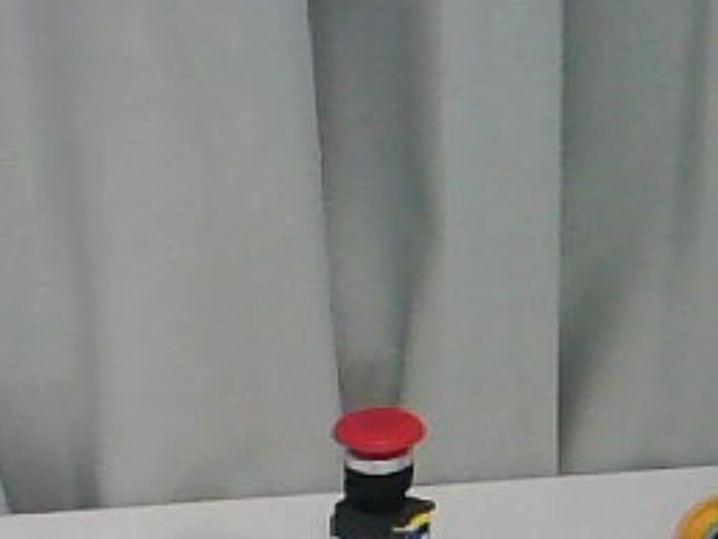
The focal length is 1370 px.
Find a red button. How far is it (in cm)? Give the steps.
Pixel: (381, 431)
Edge pixels: (333, 434), (426, 434)
Size in pixels = 426 - 333 = 93 px
Physical size ≈ 3.8 cm
Depth = focal length * physical size / size in pixels = 1370 * 3.8 / 93 = 56.0 cm
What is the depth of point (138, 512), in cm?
67.4
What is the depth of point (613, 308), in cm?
66.3
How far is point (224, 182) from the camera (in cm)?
61.8
